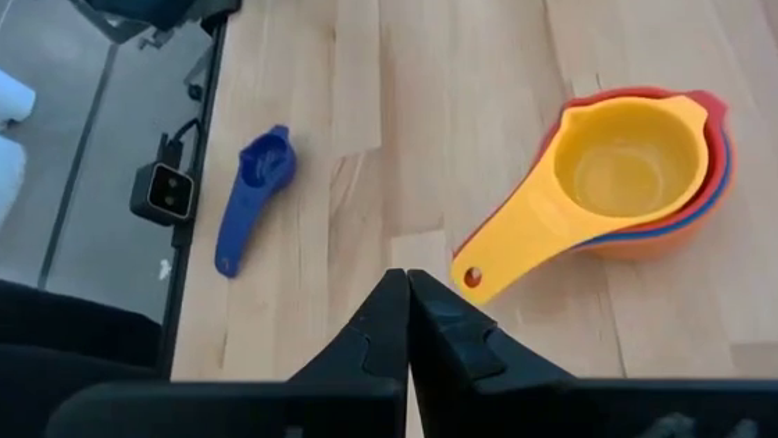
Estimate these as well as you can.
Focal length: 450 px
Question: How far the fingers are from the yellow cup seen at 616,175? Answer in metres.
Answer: 0.174 metres

